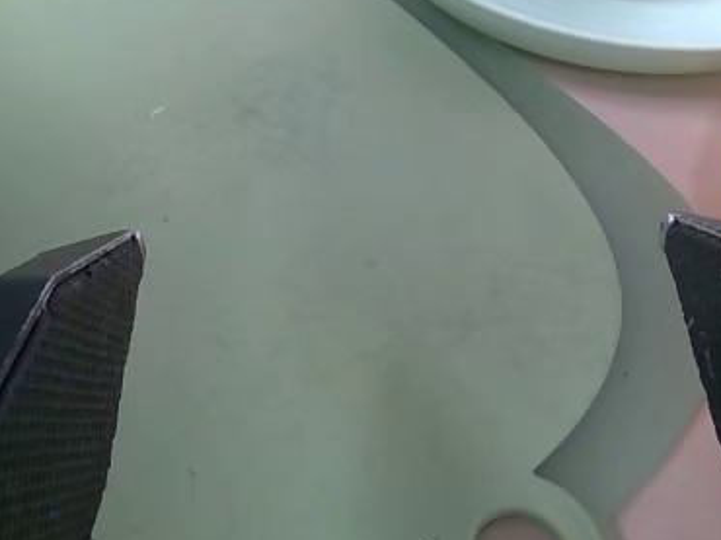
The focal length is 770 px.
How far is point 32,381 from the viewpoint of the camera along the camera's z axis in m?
0.07

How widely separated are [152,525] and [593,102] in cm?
17.2

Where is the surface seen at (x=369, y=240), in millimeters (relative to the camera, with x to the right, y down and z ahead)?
(2, -8, 207)

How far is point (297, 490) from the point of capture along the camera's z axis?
0.17m

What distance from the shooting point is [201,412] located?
177 mm

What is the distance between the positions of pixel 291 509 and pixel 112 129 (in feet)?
0.42

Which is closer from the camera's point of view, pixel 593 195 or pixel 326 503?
pixel 326 503

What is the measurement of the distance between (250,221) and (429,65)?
0.08 m

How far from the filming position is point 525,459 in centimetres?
17.1

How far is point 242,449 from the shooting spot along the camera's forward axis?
17.2 centimetres

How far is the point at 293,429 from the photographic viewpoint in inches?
6.90

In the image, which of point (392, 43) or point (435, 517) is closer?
point (435, 517)

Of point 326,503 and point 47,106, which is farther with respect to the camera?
point 47,106

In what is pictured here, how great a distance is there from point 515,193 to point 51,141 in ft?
0.45

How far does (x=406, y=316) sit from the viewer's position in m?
0.19

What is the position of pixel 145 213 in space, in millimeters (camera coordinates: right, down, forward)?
(-60, -16, 211)

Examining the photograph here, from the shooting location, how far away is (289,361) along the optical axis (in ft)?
0.61

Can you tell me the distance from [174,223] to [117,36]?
3.37 inches

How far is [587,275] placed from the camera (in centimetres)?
20.0

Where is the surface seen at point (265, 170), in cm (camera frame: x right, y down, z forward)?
(-2.8, -2.9, 22.1)

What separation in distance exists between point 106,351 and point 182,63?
0.18 meters
